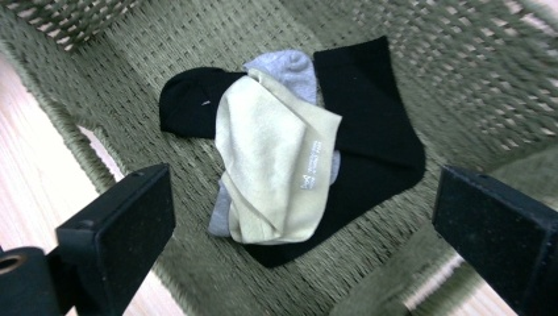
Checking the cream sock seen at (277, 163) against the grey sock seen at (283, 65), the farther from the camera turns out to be the grey sock.
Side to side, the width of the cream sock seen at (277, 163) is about 9.7 centimetres.
